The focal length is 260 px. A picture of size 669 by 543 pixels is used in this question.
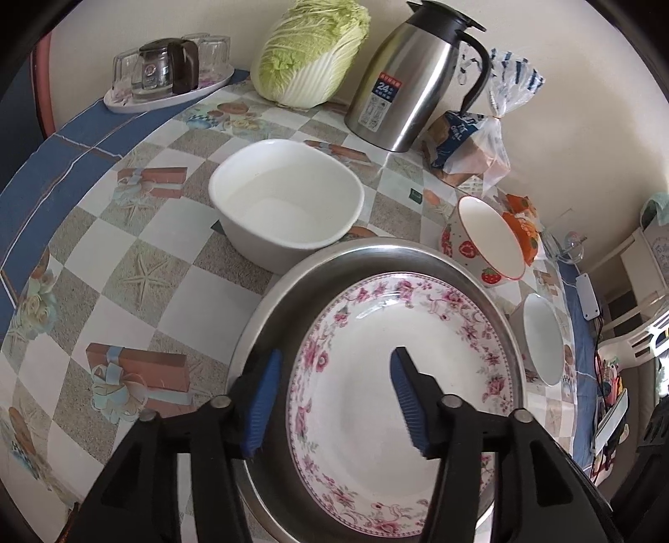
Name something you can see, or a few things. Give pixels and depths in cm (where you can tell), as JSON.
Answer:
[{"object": "cabbage", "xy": [309, 54]}, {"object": "strawberry bowl", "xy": [484, 242], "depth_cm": 29.3}, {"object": "white squarish bowl", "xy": [288, 217], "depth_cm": 23.8}, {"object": "pale round bowl", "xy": [541, 342], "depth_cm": 24.7}, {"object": "wide steel pan", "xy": [271, 317], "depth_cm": 12.8}, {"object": "steel thermos", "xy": [406, 83], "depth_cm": 26.5}]

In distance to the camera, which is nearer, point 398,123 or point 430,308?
point 430,308

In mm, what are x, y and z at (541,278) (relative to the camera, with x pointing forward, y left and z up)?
(371, -398, 16)

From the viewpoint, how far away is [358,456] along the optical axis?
5.24 inches

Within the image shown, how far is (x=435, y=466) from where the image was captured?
0.14 metres

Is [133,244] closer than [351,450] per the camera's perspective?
No

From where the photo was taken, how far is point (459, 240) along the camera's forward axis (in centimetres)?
23.6

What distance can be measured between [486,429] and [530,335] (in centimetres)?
27.9

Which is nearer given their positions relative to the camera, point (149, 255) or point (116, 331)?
point (116, 331)

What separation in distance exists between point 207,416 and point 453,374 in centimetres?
18.0

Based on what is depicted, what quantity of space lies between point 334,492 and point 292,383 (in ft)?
0.23

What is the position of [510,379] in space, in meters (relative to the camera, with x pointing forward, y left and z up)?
(0.168, -0.149, -0.078)

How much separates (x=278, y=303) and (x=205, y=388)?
0.290 ft

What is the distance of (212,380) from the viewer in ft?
0.51

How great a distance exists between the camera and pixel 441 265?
0.624 ft

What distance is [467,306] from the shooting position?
183 mm

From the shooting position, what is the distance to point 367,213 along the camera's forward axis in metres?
0.28

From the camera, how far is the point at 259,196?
0.773ft
